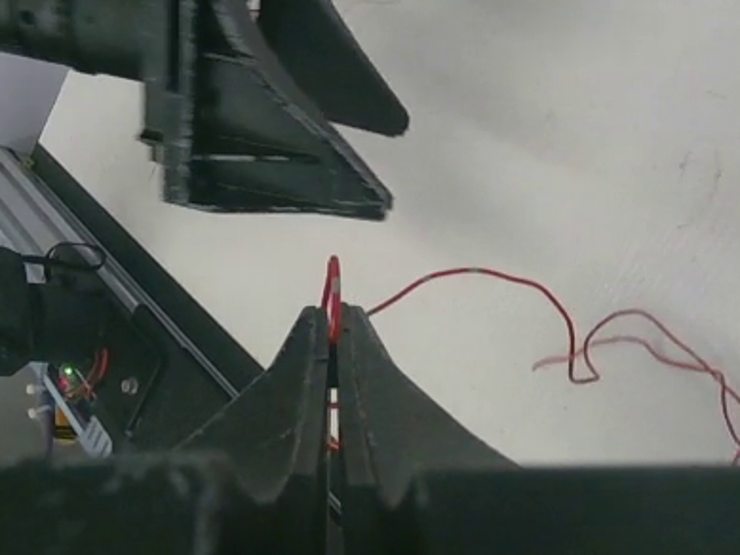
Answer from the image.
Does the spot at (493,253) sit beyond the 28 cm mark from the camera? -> Yep.
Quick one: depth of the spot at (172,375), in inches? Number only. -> 21.8
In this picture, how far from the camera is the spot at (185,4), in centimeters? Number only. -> 24.1
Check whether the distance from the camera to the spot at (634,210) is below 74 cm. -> Yep.
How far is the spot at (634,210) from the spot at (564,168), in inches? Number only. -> 1.8
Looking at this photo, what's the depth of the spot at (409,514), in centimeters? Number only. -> 3.7
